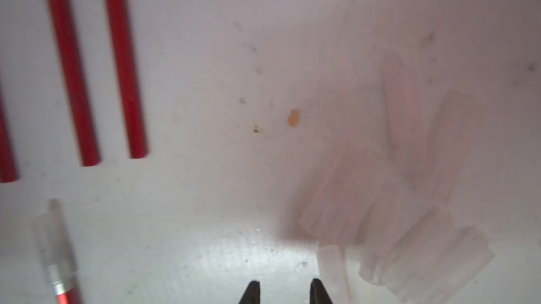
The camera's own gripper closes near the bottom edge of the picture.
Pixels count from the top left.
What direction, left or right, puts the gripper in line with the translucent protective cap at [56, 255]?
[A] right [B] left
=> B
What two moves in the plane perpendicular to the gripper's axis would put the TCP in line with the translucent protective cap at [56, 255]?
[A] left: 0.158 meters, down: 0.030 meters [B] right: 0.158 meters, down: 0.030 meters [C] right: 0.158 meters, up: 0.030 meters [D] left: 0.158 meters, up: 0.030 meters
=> A
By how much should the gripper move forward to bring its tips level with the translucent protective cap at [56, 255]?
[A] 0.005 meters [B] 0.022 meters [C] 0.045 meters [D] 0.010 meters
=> C
